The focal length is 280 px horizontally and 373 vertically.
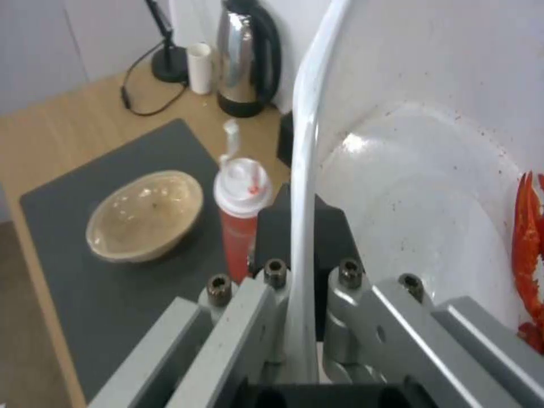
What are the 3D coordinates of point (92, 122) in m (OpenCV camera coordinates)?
(-0.490, -0.165, 0.741)

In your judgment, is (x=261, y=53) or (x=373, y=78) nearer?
(x=373, y=78)

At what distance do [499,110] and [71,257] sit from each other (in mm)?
660

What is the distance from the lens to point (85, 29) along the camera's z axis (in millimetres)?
1127

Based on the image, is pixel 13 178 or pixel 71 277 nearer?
pixel 71 277

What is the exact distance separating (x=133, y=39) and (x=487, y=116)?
4.510ft

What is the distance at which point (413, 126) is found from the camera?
182 mm

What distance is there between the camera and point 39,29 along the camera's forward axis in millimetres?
1059

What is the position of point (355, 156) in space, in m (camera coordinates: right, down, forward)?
(0.055, -0.023, 0.184)

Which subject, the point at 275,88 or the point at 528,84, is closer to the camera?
the point at 528,84

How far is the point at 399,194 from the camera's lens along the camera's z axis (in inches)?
7.22

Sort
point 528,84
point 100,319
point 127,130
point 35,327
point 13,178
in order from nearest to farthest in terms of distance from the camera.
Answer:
point 528,84 → point 100,319 → point 13,178 → point 127,130 → point 35,327

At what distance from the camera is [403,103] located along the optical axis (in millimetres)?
180

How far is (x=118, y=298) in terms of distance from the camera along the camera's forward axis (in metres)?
0.505

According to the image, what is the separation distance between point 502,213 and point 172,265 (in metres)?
0.522

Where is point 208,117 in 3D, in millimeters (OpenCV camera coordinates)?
(-189, -189, 811)

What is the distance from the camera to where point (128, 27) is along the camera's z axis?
1.180 m

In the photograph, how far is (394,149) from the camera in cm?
18.2

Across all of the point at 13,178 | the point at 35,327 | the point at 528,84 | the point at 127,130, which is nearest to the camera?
the point at 528,84

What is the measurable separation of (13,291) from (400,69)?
1.704 meters

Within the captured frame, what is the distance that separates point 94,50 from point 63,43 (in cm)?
10.7

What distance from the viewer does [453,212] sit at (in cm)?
17.9

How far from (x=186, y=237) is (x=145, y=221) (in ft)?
0.282
